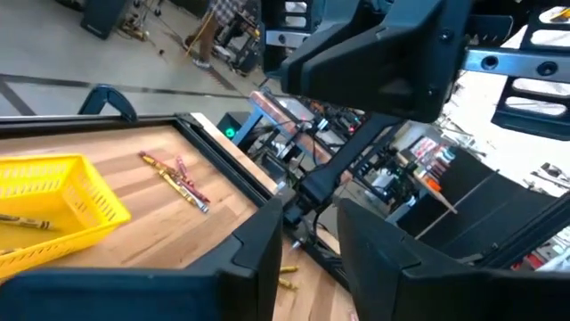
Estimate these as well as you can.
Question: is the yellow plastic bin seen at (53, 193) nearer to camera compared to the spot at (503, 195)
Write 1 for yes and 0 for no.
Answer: 1

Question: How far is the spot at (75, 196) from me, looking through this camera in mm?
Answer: About 362 mm

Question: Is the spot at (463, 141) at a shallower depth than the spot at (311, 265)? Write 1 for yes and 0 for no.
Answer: 0

